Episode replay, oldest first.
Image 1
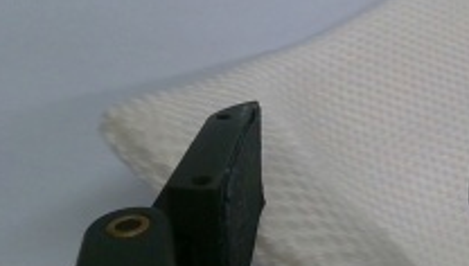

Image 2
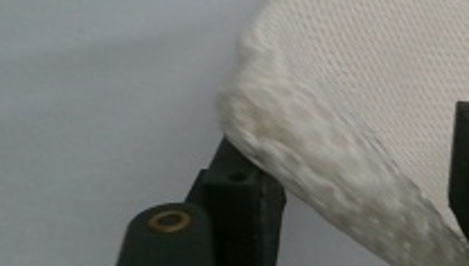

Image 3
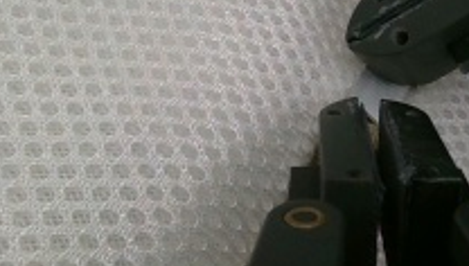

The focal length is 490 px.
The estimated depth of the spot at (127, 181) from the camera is 10.0 centimeters.
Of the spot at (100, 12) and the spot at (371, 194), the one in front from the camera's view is the spot at (371, 194).
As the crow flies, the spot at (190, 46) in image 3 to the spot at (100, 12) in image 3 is 2.0 centimeters.
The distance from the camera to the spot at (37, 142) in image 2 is 14.5 centimeters.
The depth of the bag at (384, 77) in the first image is 19.6 centimeters.
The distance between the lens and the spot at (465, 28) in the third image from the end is 21.5 centimeters.
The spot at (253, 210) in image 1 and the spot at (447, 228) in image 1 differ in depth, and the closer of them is the spot at (253, 210) in image 1.
